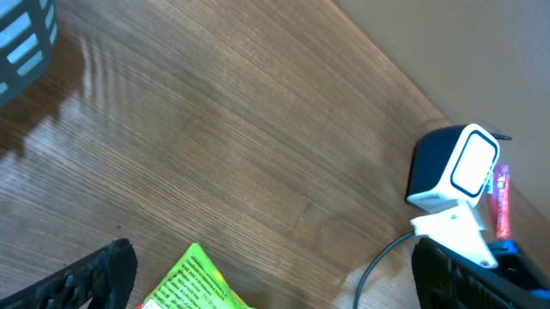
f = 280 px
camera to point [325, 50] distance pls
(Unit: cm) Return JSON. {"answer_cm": 39.0}
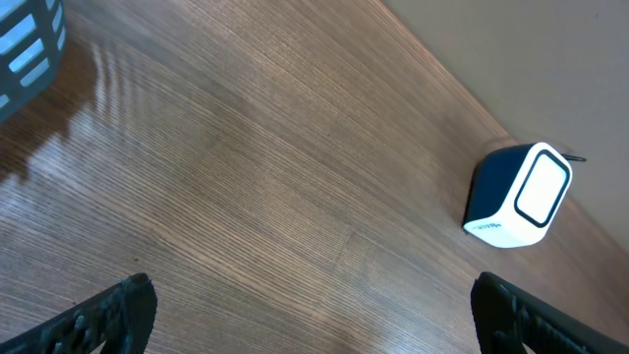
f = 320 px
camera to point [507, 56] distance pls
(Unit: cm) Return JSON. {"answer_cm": 40.5}
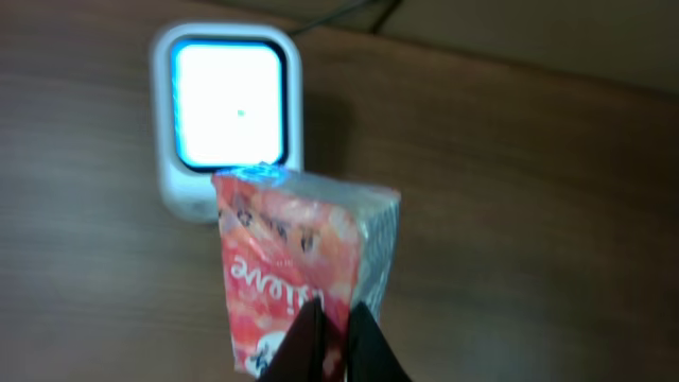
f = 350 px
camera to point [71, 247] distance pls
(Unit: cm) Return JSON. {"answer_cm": 26.4}
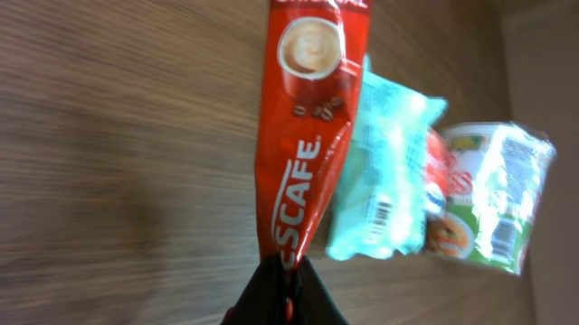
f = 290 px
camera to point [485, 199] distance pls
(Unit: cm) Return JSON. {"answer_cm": 22.9}
